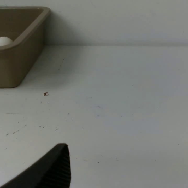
Point (73, 156) lies at roughly 31.0 centimeters from the camera.
Between point (105, 34) and the bin at (1, 68), the one lying at greater depth is point (105, 34).
Judging by eye, point (42, 96) is 42.7 centimeters from the camera.
Judging by eye, point (51, 57) is 55.4 centimeters from the camera.
When point (146, 37) and point (105, 81) are compared by camera distance, the farther is point (146, 37).
Relative to the camera, point (89, 36) sits at a depth of 58.6 centimeters.
Going straight from point (105, 81) to the bin at (1, 68) covers 17.8 centimeters.
